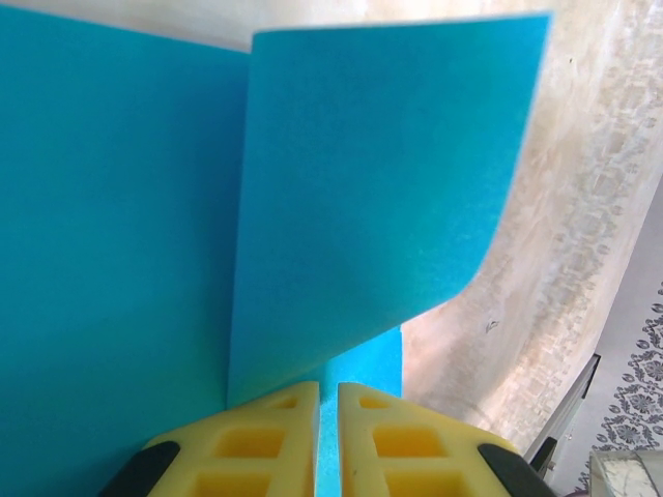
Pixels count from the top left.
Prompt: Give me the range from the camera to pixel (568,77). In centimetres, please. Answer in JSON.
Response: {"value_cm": 14.8}

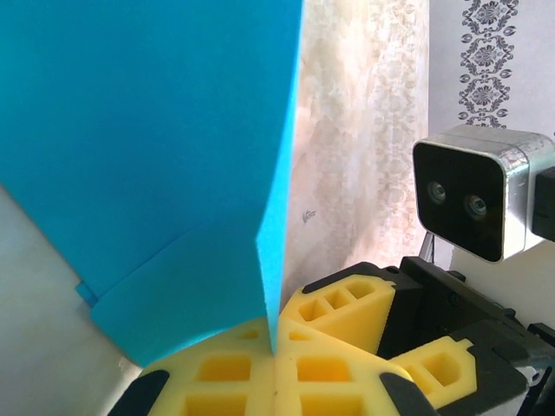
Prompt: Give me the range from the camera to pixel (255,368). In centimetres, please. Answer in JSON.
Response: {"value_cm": 6.5}

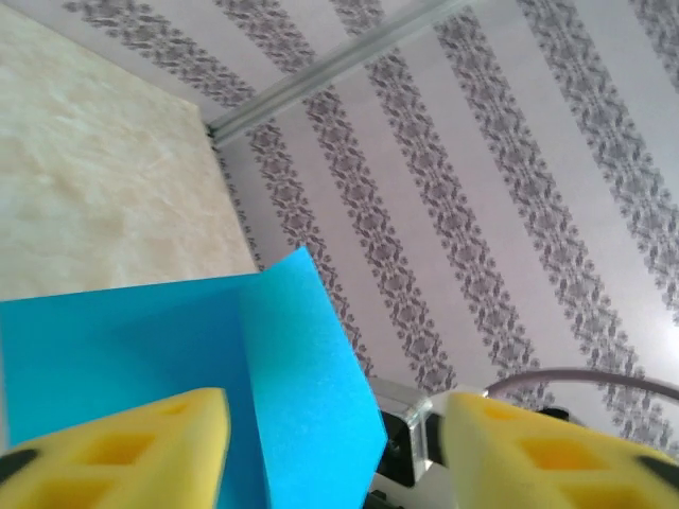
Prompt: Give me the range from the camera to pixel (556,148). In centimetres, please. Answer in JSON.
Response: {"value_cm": 67.1}

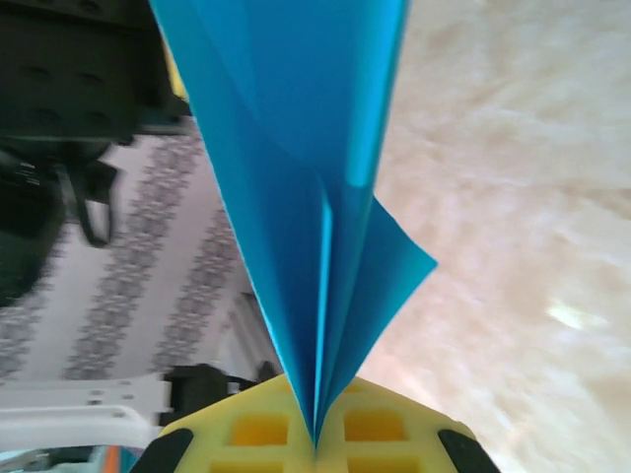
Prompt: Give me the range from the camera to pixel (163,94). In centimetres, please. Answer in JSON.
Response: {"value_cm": 14.9}

